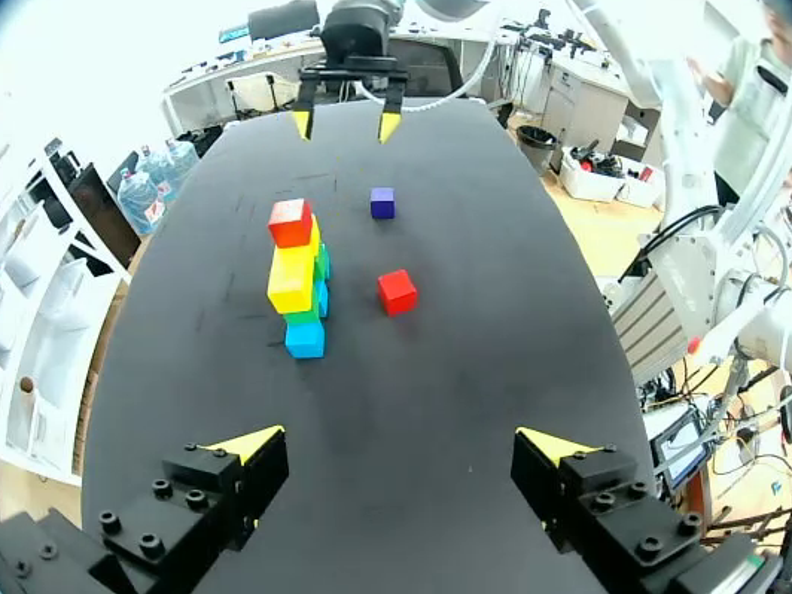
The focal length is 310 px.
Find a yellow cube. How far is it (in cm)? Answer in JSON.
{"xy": [292, 262], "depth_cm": 24.8}
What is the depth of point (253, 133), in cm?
60.1
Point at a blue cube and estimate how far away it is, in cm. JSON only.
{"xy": [302, 337], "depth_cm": 27.9}
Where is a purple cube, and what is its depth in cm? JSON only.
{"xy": [381, 195], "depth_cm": 38.5}
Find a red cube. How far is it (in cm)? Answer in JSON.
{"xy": [395, 288], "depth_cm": 30.7}
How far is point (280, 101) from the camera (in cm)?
168.3
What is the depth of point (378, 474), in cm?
24.3
